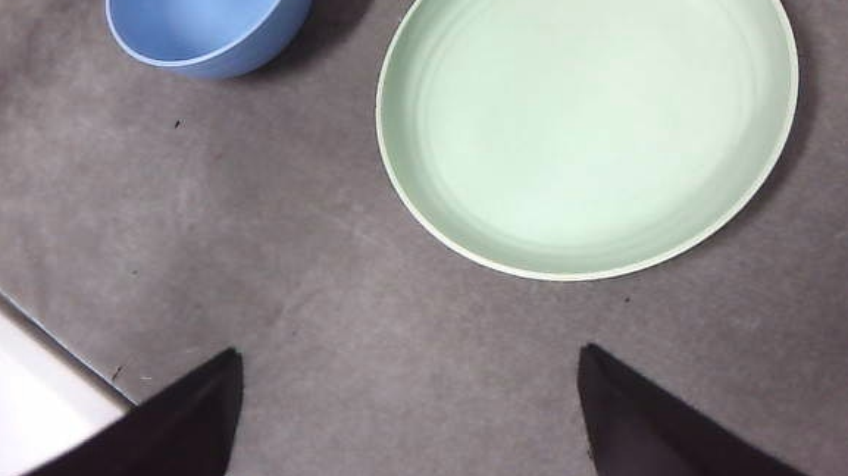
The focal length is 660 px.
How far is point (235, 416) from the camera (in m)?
0.118
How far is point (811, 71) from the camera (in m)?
0.319
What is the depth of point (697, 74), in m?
0.331
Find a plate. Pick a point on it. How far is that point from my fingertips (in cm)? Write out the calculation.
Where the fingertips would meet: at (415, 368), depth ≈ 12.3 cm
Plate: at (587, 93), depth ≈ 34.7 cm
Ahead = object depth - fingertip depth = 34.7 - 12.3 = 22.4 cm
Right of the fingertips ≈ 9.2 cm
Down from the fingertips ≈ -9.1 cm
Total distance = √(ahead² + right² + down²) = √(22.4² + 9.2² + (-9.1)²) = 25.9 cm
